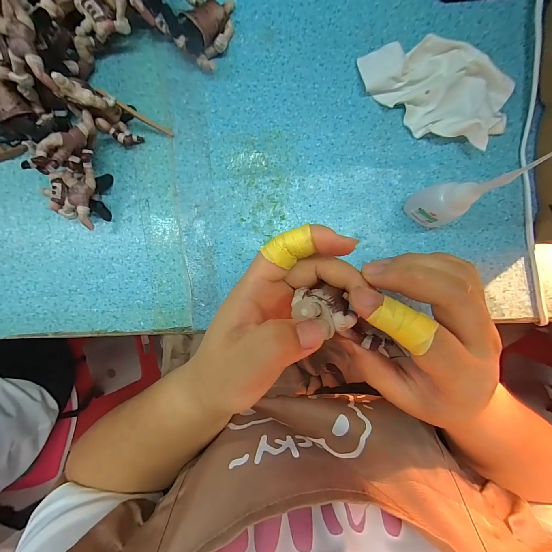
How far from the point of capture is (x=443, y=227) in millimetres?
241

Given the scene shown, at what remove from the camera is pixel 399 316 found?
12.8 cm

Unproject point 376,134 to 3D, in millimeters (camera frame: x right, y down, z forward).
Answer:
(88, -124, 238)

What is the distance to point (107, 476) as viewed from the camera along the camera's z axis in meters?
0.212

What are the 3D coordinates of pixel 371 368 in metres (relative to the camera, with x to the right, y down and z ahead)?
(0.057, 0.055, 0.163)

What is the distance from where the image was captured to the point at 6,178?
0.799 ft

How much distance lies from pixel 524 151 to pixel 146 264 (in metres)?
0.345

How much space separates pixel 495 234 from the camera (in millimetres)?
239

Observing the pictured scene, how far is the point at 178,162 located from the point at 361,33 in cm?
19.3

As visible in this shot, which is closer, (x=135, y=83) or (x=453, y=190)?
(x=453, y=190)

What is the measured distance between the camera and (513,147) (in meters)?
0.235

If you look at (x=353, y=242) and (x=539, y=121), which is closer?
(x=353, y=242)

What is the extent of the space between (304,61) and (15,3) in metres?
0.201

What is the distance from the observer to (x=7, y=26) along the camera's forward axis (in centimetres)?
17.4

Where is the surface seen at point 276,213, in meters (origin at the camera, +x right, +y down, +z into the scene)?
(0.001, -0.056, 0.244)

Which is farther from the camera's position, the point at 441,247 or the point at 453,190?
the point at 441,247

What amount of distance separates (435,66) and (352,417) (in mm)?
303

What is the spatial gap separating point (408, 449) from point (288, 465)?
0.104m

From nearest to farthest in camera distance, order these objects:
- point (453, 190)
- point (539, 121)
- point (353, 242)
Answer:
point (353, 242)
point (453, 190)
point (539, 121)

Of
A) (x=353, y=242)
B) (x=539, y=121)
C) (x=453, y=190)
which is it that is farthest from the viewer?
(x=539, y=121)

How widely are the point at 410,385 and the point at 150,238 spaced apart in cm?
23.5

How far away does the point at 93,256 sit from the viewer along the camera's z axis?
9.81 inches

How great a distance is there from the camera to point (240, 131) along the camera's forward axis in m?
0.240
